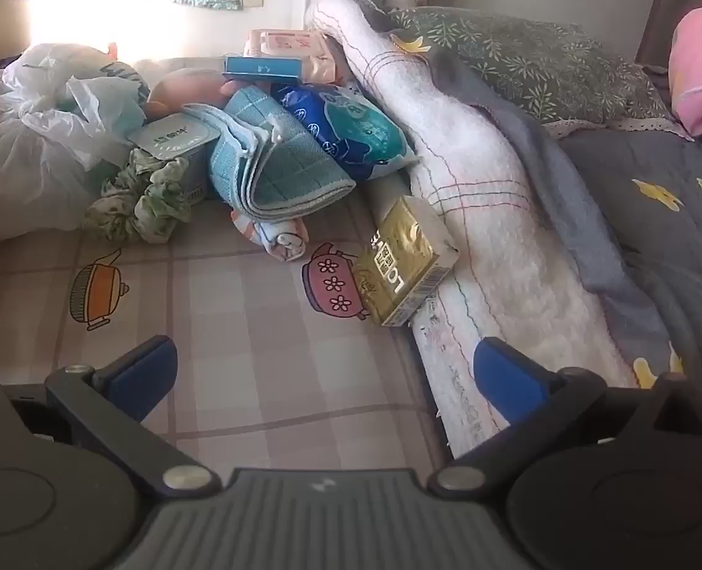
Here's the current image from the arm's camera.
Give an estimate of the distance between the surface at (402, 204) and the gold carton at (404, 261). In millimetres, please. 39 millimeters
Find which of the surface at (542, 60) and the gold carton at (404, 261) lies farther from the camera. the surface at (542, 60)
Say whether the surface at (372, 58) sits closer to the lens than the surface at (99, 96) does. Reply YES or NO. NO
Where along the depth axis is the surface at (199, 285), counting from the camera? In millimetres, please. 327 millimeters
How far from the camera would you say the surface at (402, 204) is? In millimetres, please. 302 millimeters
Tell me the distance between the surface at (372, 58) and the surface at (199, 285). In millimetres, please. 327 millimeters
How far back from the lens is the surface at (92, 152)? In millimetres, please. 314 millimeters
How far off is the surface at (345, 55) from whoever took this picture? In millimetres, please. 543 millimeters
